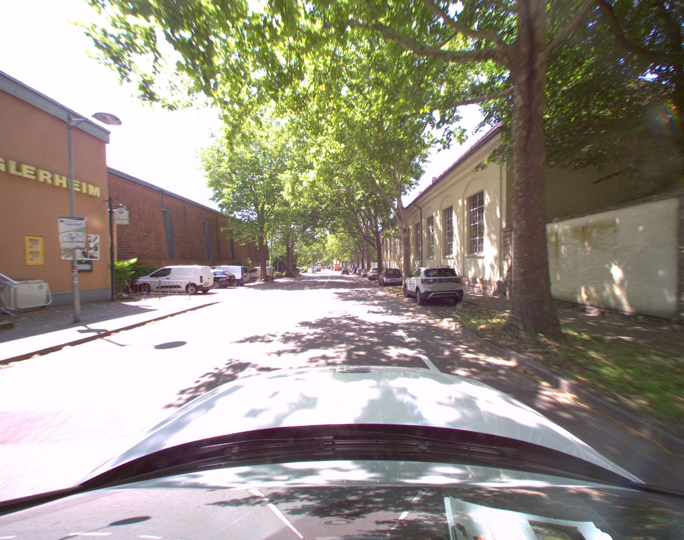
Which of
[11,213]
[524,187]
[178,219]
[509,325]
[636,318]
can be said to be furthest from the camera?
[178,219]

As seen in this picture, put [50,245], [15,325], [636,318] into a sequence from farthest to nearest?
1. [50,245]
2. [15,325]
3. [636,318]

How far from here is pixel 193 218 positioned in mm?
23623

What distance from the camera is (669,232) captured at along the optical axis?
5361 mm

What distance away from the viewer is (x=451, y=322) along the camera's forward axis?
677cm

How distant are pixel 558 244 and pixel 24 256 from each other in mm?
17815

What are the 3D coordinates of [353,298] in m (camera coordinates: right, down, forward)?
(0.33, 1.55, 13.23)

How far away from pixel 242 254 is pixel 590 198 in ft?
111

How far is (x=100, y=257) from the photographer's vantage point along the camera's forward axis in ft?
37.6

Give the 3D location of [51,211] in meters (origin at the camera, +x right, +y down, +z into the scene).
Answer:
(-11.03, -2.10, 9.57)

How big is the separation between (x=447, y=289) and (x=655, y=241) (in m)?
5.35

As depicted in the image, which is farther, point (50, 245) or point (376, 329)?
point (50, 245)

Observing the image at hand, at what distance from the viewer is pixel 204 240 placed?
83.6 ft

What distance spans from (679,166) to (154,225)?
24.7m

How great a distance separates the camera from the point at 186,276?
1582 centimetres

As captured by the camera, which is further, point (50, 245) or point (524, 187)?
point (50, 245)

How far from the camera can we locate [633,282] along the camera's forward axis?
6061 millimetres

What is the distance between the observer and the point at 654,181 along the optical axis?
5.85 m

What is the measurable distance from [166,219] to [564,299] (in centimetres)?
2507

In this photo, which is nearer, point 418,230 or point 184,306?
point 184,306

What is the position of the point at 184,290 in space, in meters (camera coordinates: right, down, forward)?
(-9.98, 1.32, 15.74)

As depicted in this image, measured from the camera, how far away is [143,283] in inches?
613

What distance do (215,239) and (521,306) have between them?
94.2ft
